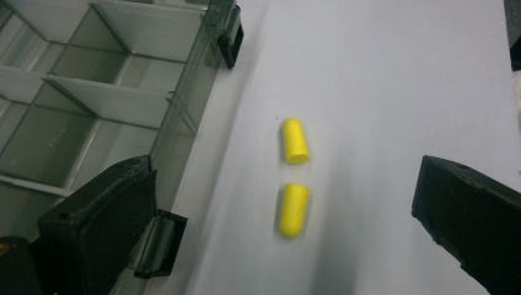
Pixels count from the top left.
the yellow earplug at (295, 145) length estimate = 25mm
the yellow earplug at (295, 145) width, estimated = 11mm
